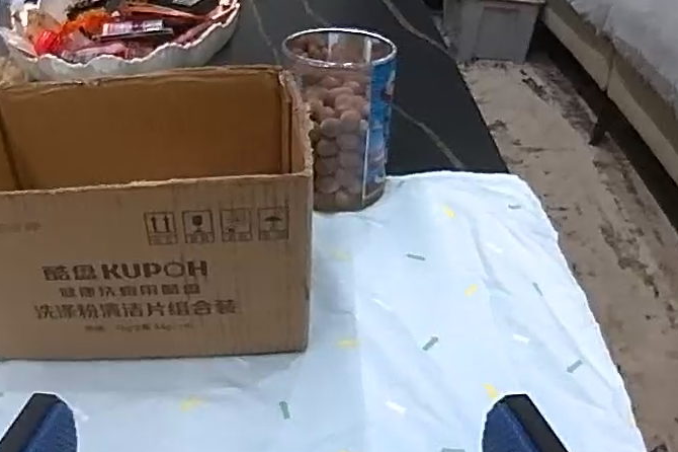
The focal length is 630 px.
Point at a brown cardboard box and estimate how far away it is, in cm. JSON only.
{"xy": [109, 218], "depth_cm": 34.6}
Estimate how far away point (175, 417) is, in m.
0.39
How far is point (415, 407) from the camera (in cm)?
39.4
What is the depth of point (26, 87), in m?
0.45
